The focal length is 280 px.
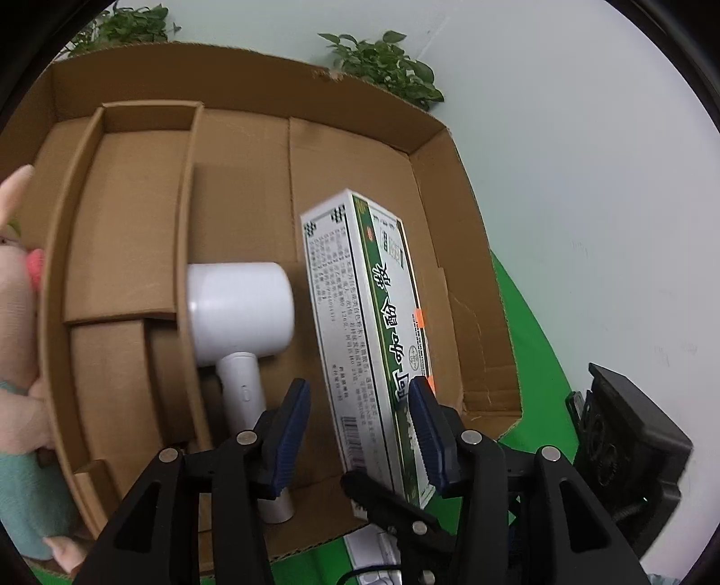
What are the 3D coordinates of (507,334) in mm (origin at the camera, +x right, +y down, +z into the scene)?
(137, 24, 237)

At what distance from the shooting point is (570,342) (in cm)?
48.2

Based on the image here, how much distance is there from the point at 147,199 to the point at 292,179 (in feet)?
0.436

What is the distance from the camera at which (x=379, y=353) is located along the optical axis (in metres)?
0.120

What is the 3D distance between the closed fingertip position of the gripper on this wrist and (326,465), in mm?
101

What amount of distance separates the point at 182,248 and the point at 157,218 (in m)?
0.036

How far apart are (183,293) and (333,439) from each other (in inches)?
5.75

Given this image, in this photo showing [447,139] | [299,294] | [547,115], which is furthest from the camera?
[547,115]

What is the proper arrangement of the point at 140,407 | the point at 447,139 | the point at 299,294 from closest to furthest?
the point at 140,407, the point at 299,294, the point at 447,139

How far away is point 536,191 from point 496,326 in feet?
1.607

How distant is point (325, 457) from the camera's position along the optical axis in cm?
18.4

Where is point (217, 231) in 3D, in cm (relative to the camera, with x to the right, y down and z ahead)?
(-10.4, -5.6, 17.6)

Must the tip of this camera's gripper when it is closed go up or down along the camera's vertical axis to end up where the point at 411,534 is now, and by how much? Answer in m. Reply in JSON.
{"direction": "down", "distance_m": 0.084}

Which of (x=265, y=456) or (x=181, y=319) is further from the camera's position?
(x=181, y=319)

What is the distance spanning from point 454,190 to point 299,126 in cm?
18.0

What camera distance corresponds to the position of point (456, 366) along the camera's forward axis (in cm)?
27.9

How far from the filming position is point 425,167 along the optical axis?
30.5 cm

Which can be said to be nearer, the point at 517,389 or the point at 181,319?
the point at 181,319

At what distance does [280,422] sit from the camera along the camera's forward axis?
8.4cm

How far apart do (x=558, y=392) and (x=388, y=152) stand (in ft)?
1.685

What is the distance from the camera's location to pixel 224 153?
188 millimetres

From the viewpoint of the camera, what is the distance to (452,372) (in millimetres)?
274

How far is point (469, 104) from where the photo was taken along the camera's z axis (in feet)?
2.033

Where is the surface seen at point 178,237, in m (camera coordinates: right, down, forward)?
(-0.088, -0.035, 0.109)

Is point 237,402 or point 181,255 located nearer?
point 181,255

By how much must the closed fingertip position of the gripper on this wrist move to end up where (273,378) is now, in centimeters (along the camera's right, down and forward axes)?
(-5.9, 1.1, 4.6)

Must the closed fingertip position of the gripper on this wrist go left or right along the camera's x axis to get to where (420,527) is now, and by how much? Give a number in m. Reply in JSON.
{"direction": "right", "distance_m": 0.031}
